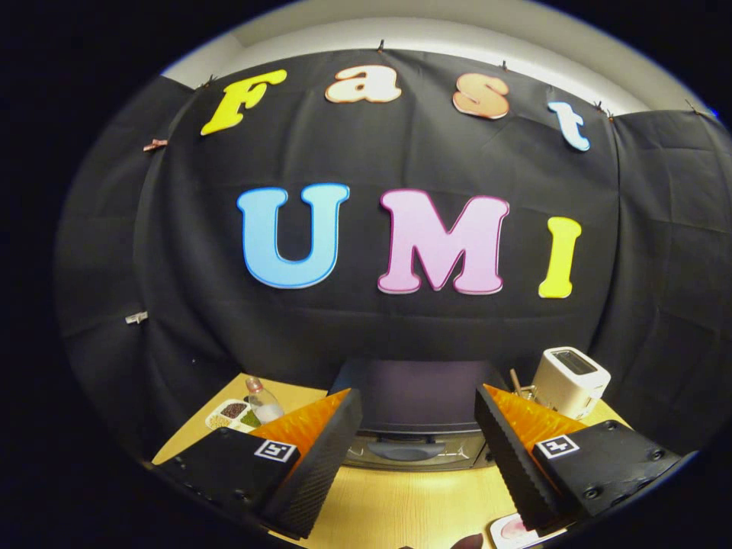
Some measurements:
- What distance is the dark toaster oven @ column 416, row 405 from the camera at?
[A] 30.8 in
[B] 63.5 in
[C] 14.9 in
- C
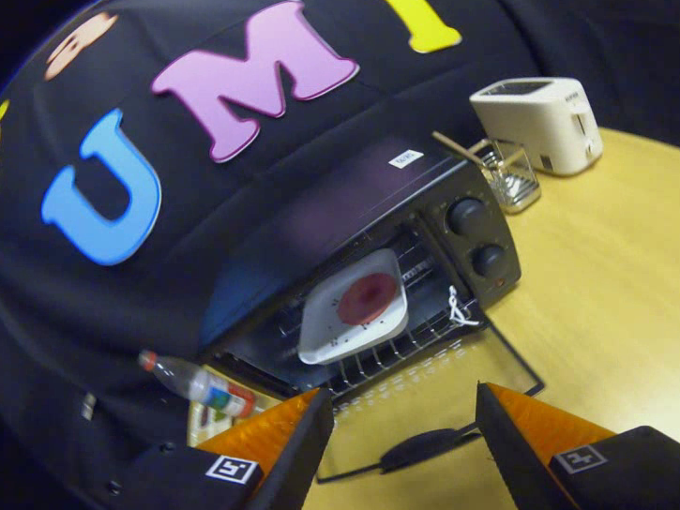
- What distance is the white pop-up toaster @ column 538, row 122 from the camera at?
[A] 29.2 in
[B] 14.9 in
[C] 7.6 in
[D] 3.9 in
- B
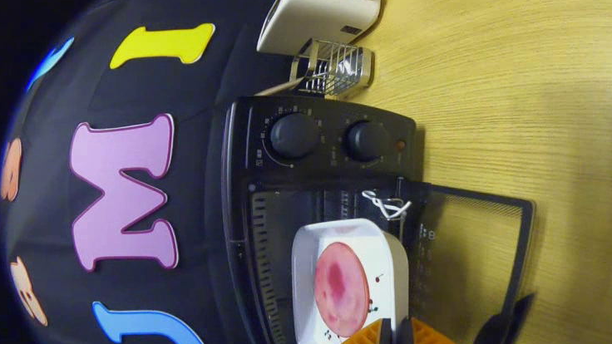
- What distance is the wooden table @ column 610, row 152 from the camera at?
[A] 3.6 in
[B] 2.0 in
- A
